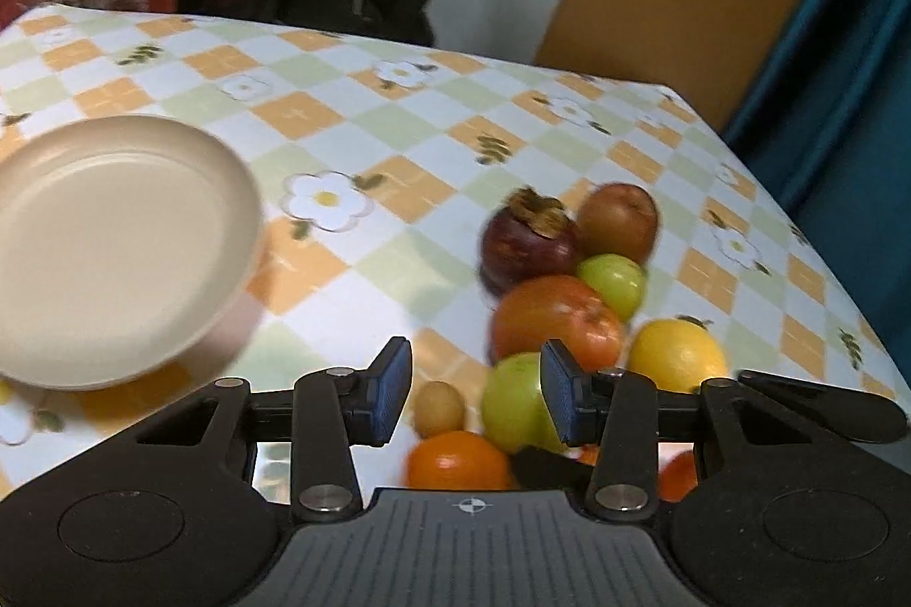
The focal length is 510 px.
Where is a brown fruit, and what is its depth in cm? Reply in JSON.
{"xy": [619, 214], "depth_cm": 30.8}
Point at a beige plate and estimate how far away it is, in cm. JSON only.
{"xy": [107, 244], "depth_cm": 22.2}
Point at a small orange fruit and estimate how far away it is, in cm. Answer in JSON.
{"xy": [451, 459], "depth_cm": 17.9}
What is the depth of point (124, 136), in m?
0.264
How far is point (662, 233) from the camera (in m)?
0.401
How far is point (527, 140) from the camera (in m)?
0.440
